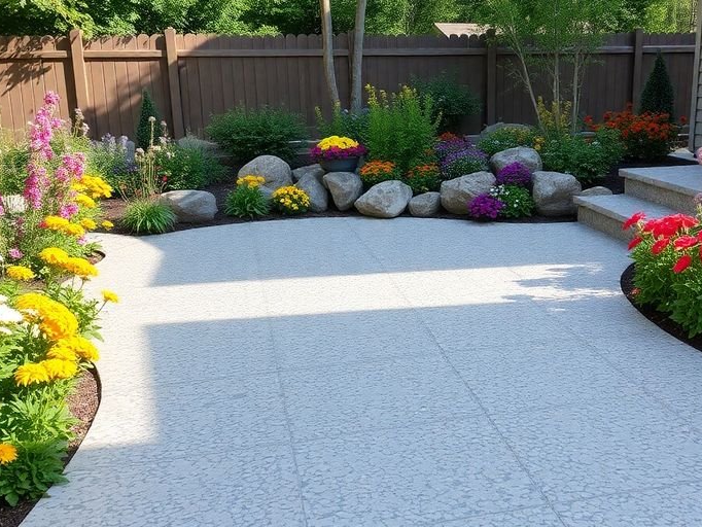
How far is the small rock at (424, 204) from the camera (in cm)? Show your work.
Edges: (407, 205), (440, 205)
True size ≈ 34.2 cm
Size in the image = 440 − 407 = 33 px
Focal length ≈ 790 px
Distance from the camera = focal length × true size / size in the image = 790 × 34.2 / 33 = 818.7 cm
